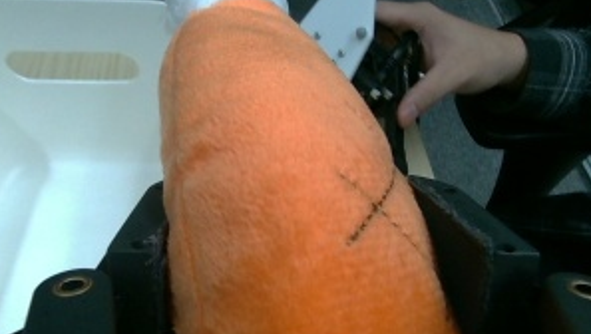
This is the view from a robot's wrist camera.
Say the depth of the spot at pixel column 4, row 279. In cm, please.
roughly 28.0 cm

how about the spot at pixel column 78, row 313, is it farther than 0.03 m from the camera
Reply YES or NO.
YES

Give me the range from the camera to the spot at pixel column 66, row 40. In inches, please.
roughly 10.1 in

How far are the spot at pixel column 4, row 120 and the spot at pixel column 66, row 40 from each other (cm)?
roughly 9.5 cm

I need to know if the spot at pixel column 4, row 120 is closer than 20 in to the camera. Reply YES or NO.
YES

